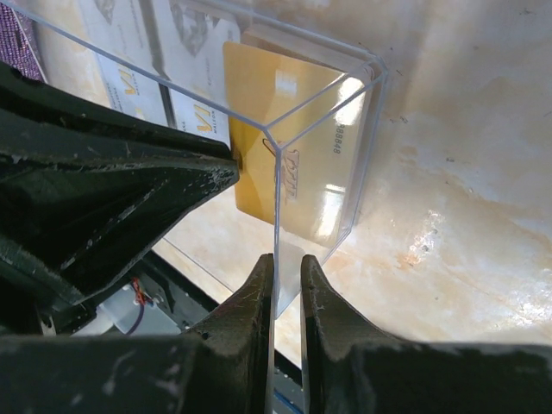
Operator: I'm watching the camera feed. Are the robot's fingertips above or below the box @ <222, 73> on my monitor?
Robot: below
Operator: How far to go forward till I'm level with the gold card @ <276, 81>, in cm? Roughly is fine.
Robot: about 5 centimeters
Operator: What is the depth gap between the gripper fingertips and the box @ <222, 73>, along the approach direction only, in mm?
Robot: about 72 millimeters
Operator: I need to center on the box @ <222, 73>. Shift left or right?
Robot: left
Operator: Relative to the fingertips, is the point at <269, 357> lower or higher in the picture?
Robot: lower
